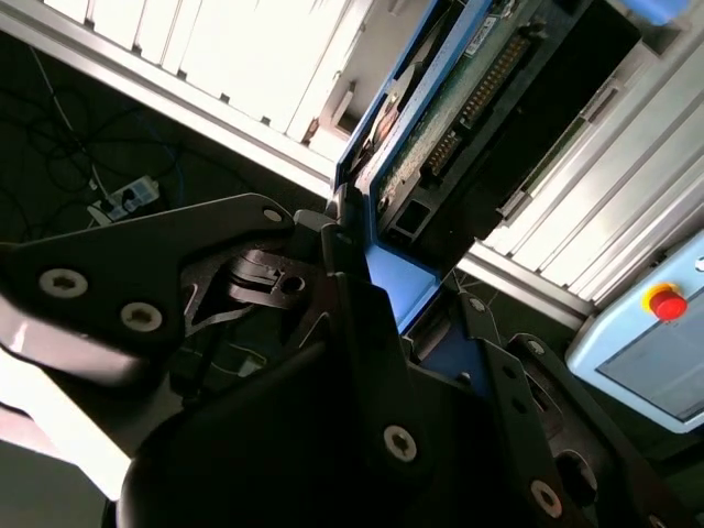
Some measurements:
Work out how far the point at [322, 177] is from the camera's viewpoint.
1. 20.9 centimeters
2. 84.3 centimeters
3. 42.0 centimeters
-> 3.
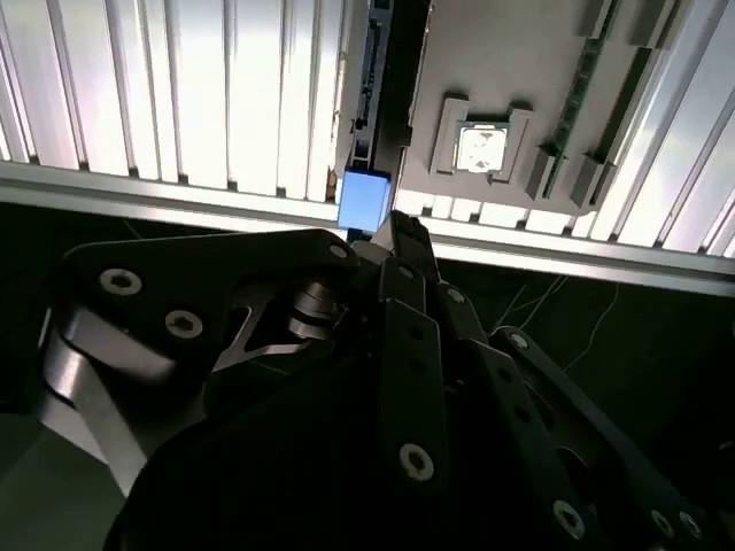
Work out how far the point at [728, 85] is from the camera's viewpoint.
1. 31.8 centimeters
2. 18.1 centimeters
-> 1.
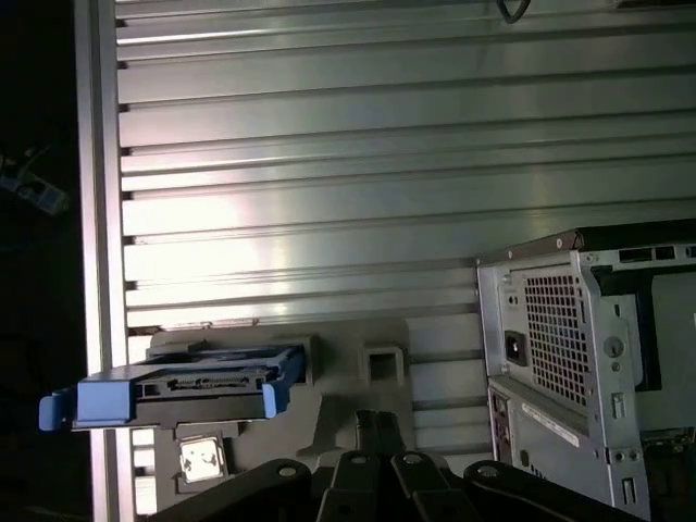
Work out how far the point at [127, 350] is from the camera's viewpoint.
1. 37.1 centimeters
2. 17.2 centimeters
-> 1.
